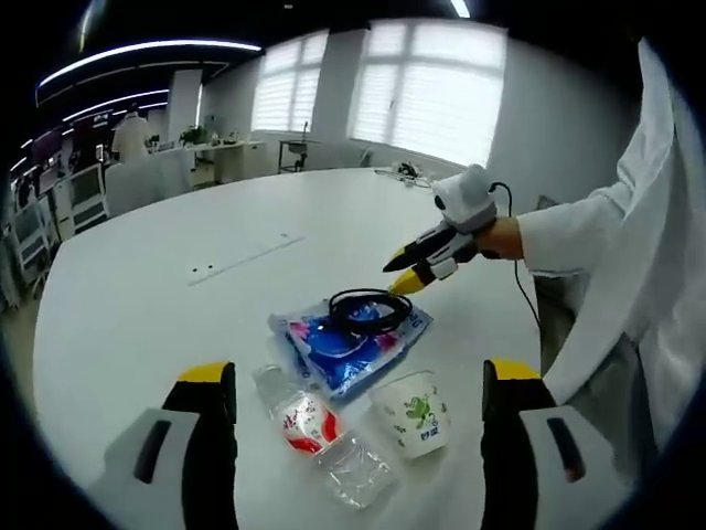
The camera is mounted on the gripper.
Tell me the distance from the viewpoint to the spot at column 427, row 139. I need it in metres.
2.170 m from the camera.

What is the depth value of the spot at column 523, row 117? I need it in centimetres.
Approximately 148.4 cm.

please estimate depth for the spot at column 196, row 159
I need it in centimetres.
I'd estimate 431.9 cm.

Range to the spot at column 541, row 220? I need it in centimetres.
I'd estimate 22.4 cm.

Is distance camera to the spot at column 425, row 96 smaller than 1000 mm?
No.

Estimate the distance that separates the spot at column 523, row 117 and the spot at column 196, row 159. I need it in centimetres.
About 639.9 cm apart.

